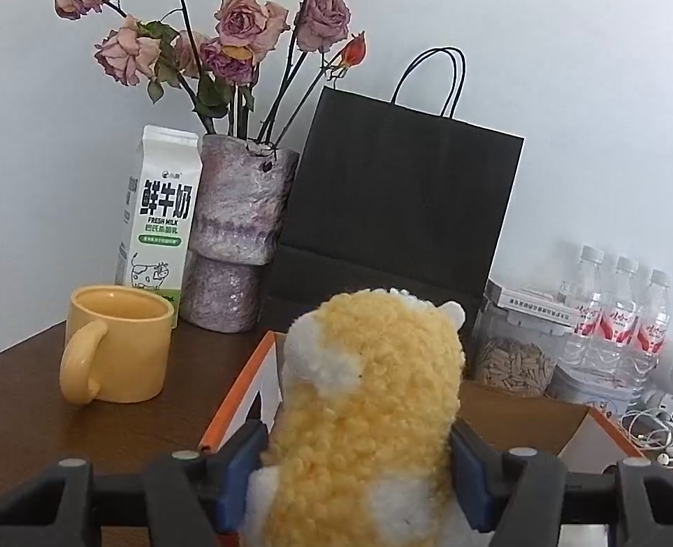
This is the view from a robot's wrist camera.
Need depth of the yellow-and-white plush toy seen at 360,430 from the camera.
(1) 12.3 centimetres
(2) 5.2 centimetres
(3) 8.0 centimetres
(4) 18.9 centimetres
(1) 12.3 centimetres
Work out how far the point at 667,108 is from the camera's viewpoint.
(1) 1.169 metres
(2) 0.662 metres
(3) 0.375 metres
(2) 0.662 metres
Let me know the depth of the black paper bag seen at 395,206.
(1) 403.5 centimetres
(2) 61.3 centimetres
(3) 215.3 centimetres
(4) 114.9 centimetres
(2) 61.3 centimetres
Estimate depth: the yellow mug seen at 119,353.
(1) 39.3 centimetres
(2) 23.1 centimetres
(1) 39.3 centimetres
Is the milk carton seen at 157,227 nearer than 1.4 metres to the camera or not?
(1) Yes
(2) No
(1) Yes
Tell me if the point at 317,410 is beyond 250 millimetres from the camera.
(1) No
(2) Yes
(1) No
